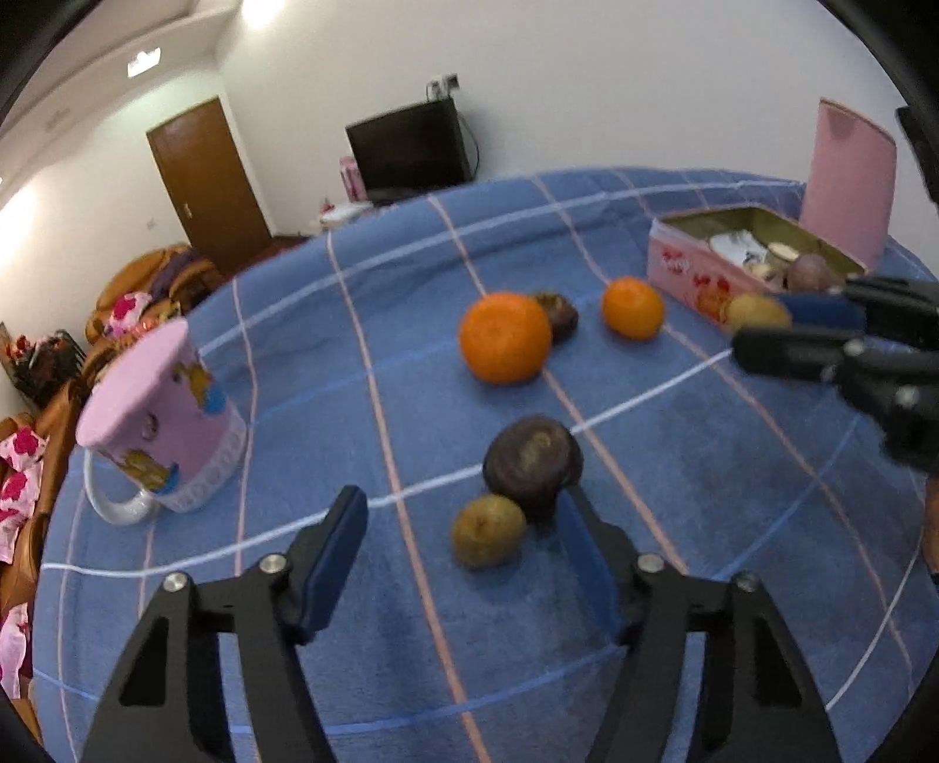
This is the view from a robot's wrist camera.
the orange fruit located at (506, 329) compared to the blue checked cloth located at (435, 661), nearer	the blue checked cloth
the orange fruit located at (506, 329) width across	5 centimeters
